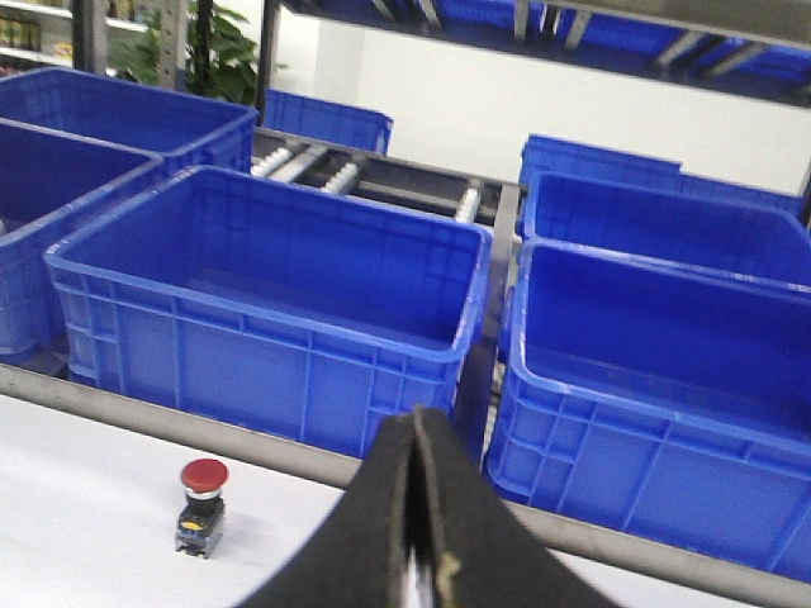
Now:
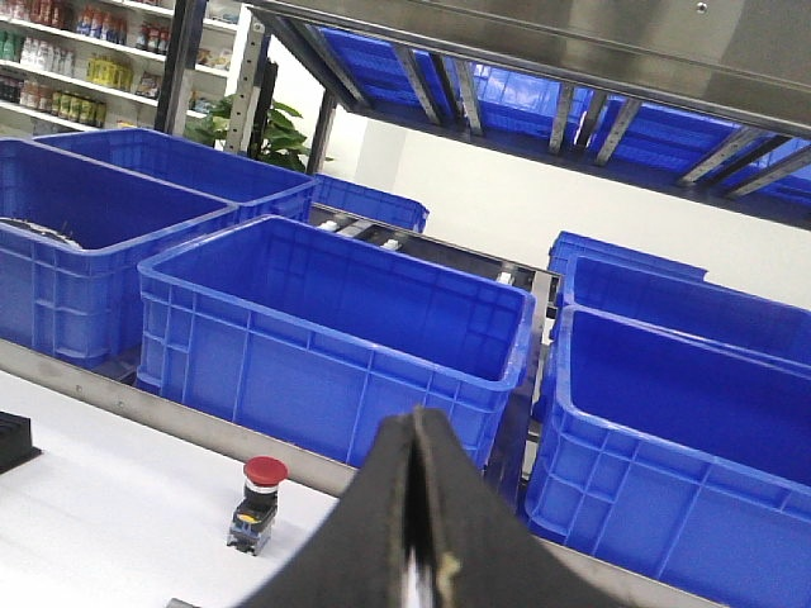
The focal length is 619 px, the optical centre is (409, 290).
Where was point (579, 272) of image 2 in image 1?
[544, 193]
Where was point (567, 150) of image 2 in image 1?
[533, 38]
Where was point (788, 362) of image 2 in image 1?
[759, 281]
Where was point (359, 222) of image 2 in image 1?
[312, 147]
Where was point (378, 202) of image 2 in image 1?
[336, 116]
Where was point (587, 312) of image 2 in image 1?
[548, 245]
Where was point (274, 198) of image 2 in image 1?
[204, 142]
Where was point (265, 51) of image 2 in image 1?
out of view
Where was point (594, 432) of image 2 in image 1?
[550, 396]
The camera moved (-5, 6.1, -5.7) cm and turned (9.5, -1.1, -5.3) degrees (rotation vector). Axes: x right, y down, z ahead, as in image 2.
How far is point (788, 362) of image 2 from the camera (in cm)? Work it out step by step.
Match in image 1: (759, 281)
Lens distortion: small
Without the rotation = (759, 281) rotated by (-9.5, 1.1, 5.3) degrees = (775, 419)
Shift in y = 419 − 362 = 57 px
Pixels from centre = 419 − 290 = 129 px
Depth = (focal length × move down − pixels from centre × move ahead) / shift = (619 × 6.1 − 129 × (-5.7)) / 57 = (3775.9 − (-735.3)) / 57 = 4511.2 / 57 = 79.1 cm
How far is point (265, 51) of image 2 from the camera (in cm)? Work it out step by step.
Match in image 1: out of view, so can't triangulate
Estimated depth ≈ 161.8 cm
